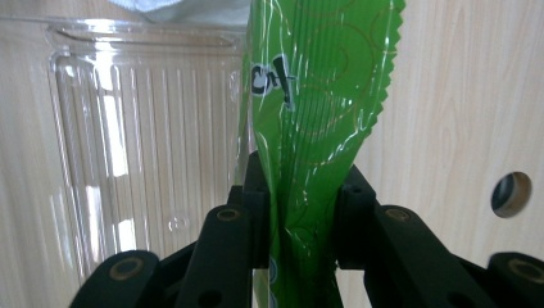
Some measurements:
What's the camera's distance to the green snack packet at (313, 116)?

~68 millimeters

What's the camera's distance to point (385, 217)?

~72 millimeters

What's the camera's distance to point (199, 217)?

~223 millimeters

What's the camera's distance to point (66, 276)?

~213 millimeters

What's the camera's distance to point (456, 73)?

~240 millimeters

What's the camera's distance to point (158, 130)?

~204 millimeters

